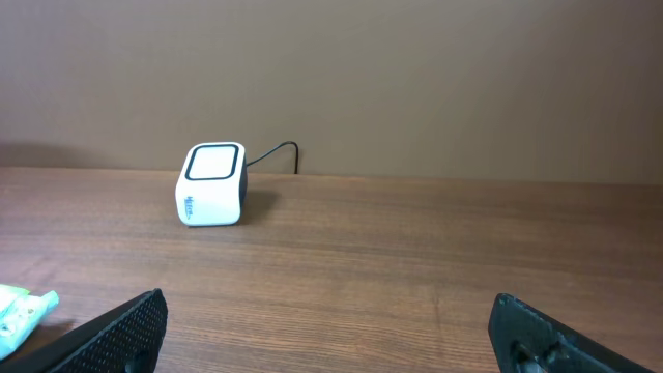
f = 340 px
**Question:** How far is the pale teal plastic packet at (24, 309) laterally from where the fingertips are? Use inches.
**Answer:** 11.0 inches to the left, more or less.

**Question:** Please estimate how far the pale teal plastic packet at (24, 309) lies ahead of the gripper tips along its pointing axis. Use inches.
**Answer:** 6.2 inches ahead.

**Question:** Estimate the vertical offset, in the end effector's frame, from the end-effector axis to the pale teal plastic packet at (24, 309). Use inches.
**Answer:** Move 6.2 inches down.

